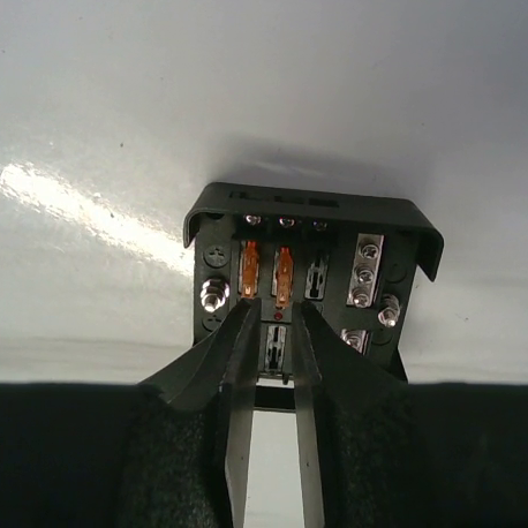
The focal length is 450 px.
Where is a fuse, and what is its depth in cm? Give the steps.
Pixel: (284, 271)
Opposite edges: (284, 247), (284, 307)
Size in pixels = 307 − 247 = 60 px
Actual size ≈ 2.1 cm
Depth = focal length × actual size ÷ size in pixels = 450 × 2.1 ÷ 60 = 15.8 cm
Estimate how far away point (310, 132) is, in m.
0.17
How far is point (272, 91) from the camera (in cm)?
16.2
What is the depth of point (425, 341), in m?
0.21
